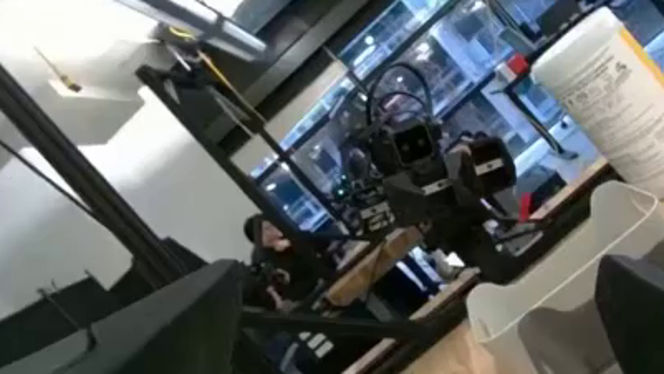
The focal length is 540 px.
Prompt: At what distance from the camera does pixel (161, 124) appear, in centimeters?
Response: I'd estimate 342 cm.

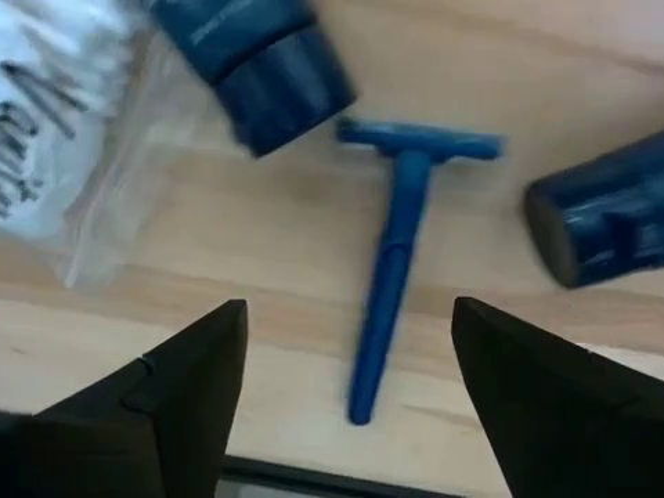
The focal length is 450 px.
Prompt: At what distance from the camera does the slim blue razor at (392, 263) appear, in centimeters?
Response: I'd estimate 14 cm.

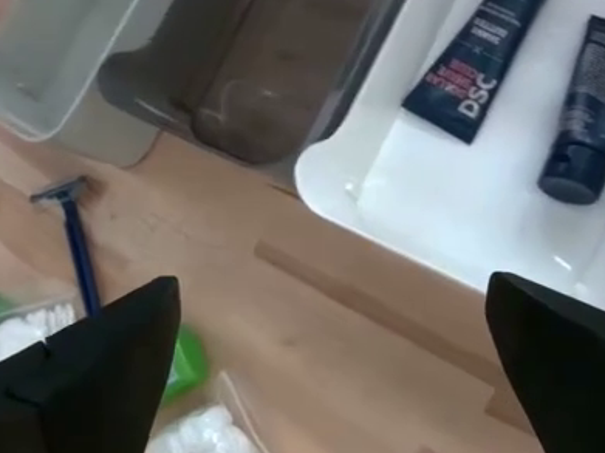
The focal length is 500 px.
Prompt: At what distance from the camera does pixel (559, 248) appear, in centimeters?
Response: I'd estimate 26 cm.

